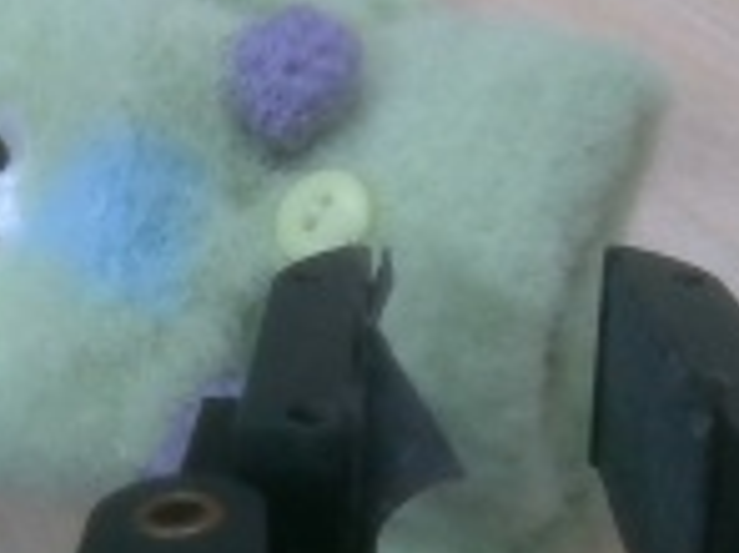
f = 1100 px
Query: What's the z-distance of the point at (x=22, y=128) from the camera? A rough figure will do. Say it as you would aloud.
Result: Four inches.
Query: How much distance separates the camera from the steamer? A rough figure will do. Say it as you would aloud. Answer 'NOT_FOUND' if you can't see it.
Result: NOT_FOUND
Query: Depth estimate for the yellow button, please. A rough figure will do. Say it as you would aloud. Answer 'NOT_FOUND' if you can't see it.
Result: Four inches.
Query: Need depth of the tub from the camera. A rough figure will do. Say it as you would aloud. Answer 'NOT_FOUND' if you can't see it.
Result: NOT_FOUND
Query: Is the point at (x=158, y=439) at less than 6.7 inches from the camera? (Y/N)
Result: Y.
